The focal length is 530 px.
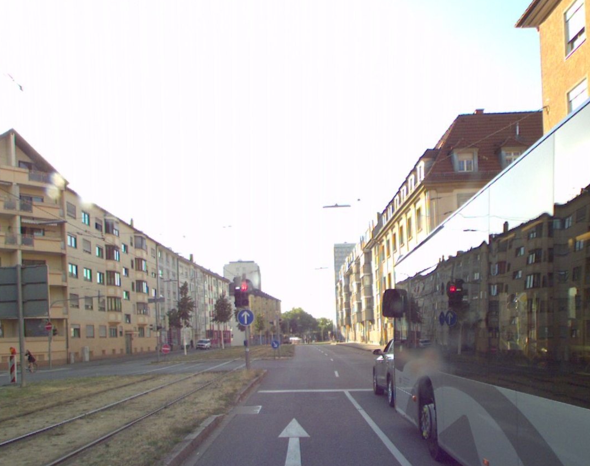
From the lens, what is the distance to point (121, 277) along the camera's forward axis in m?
62.1

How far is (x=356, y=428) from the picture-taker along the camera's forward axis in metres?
8.49

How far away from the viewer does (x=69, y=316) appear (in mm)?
45618

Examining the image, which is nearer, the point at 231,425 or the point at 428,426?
the point at 428,426

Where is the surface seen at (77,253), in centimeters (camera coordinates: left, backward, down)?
(2061, -5086, 211)

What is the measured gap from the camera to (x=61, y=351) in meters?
45.0

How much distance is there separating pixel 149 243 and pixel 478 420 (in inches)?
2897

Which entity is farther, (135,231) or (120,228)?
(135,231)

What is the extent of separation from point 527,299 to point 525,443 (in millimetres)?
4456

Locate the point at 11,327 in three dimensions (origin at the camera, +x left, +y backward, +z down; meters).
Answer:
(23.58, -43.51, 7.78)

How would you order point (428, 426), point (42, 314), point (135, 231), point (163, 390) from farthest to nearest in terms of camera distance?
point (135, 231)
point (42, 314)
point (163, 390)
point (428, 426)

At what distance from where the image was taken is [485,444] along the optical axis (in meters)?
4.30

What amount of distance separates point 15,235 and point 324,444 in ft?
141

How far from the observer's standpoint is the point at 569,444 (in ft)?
9.55

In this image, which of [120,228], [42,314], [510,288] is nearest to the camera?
[510,288]

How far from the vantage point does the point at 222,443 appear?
7497 mm

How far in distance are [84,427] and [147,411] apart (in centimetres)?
222

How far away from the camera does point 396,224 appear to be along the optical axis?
4882 cm

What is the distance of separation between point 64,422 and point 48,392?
750 centimetres

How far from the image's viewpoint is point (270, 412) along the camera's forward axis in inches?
423

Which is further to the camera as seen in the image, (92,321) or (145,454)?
(92,321)

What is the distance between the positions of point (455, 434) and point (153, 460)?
3370 mm

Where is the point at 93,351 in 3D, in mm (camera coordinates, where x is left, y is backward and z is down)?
(20087, -51764, 11584)
